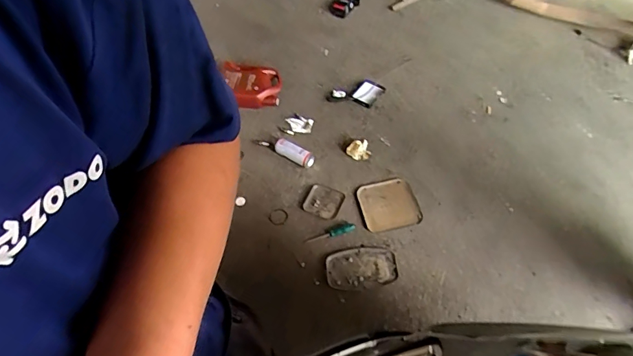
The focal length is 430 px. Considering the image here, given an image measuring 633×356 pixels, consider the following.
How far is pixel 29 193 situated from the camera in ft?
0.690

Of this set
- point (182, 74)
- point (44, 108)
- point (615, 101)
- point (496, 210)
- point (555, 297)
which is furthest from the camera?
point (615, 101)

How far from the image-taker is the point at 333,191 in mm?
1682

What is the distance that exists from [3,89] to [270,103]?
5.871ft

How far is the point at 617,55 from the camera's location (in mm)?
2011

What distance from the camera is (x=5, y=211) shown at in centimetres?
20.0

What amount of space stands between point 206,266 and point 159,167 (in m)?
0.078

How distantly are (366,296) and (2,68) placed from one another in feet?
4.546

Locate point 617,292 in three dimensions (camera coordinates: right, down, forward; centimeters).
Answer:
(99.5, 37.8, 143.5)

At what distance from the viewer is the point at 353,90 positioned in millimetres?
1962

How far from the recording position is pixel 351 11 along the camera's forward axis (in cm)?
218.5

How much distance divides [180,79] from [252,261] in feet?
4.599

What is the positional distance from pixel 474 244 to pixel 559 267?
284mm

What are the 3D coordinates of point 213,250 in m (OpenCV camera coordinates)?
(-0.074, 0.052, 0.313)

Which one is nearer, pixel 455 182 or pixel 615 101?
pixel 455 182

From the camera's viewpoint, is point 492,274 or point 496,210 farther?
point 496,210

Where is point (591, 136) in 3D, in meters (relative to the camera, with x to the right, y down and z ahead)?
(1.097, -0.167, 1.731)

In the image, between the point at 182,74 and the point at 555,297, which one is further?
the point at 555,297

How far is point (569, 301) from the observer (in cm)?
142.7

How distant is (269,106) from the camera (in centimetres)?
192.8

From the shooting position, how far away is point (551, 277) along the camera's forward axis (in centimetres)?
146.5

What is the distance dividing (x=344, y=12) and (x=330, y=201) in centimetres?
106.9

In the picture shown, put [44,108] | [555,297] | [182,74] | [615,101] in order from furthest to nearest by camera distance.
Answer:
[615,101] → [555,297] → [182,74] → [44,108]
